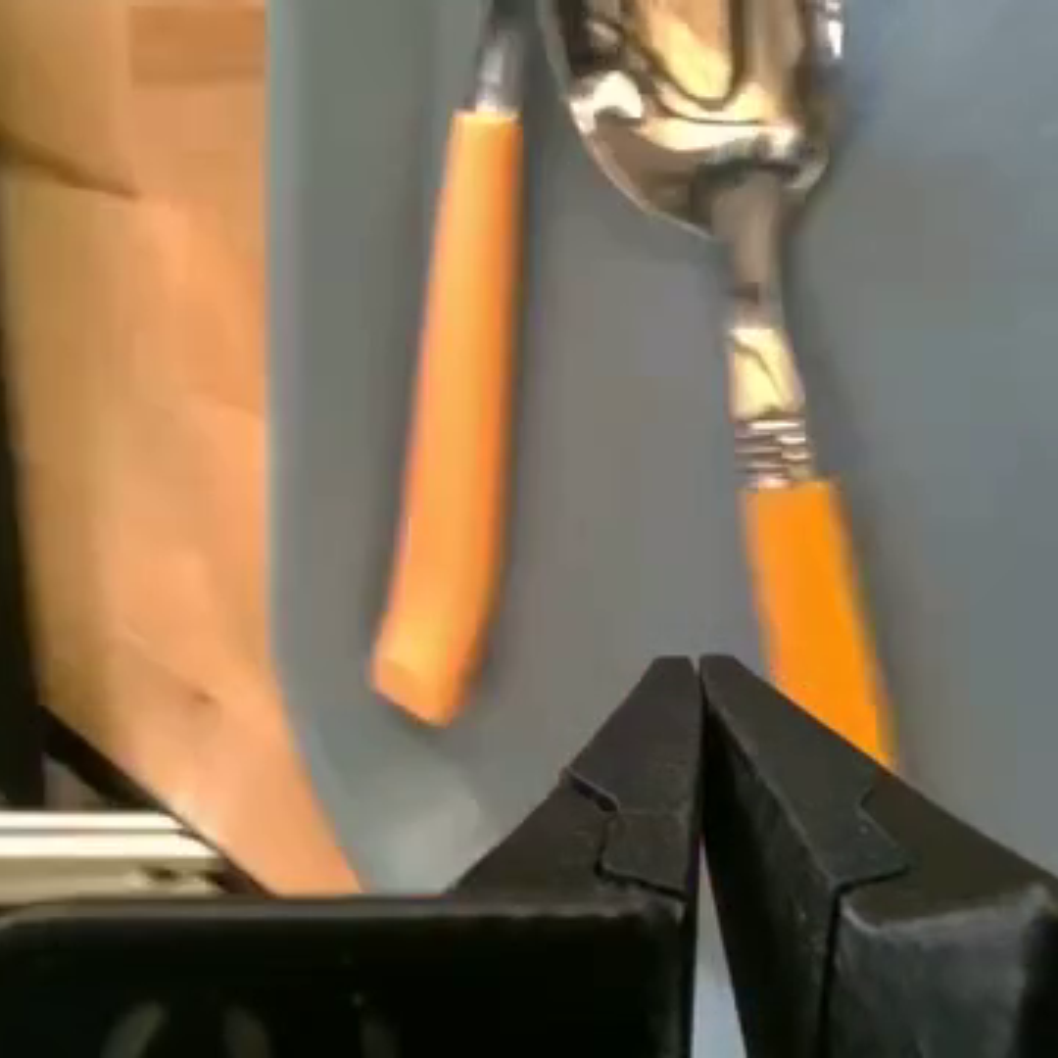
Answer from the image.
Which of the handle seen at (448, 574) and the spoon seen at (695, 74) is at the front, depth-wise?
spoon

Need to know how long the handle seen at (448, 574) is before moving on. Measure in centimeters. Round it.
11

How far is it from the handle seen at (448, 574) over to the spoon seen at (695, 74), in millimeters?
96

